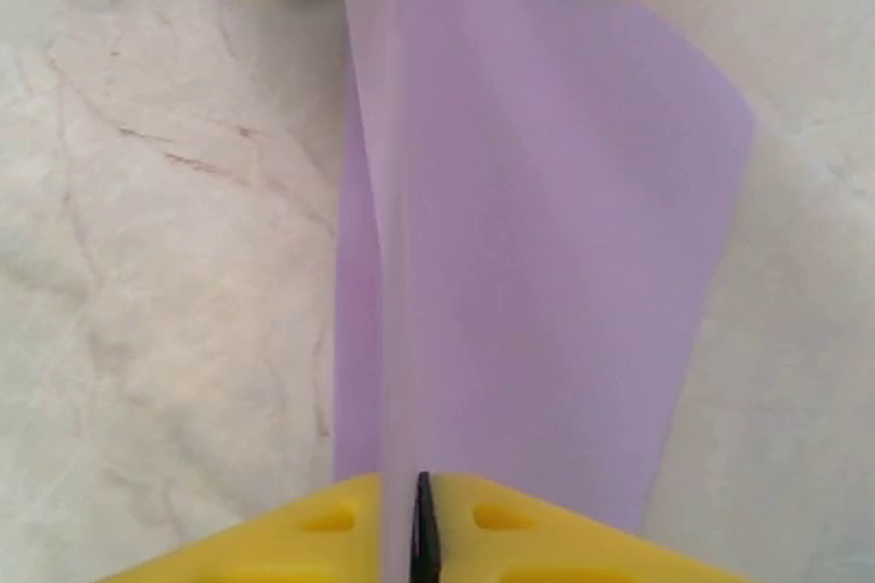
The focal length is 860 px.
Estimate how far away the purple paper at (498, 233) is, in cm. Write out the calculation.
Physical size ≈ 6.6 cm
Edge pixels: (341, 229), (723, 239)
Size in pixels = √((723 − 341)² + (239 − 229)²) = 382 px
Distance = focal length × physical size / size in pixels = 860 × 6.6 / 382 = 14.9 cm
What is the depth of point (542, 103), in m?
0.154
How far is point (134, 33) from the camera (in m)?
0.144
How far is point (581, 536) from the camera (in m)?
0.074
